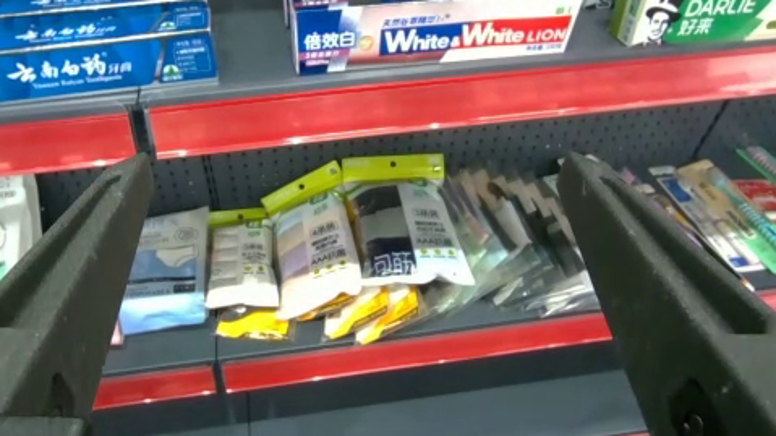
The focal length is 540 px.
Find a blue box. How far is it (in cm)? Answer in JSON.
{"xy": [91, 59], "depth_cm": 40.1}
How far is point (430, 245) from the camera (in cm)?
68.6
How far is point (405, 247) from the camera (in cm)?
68.4
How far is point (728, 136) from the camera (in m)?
0.910
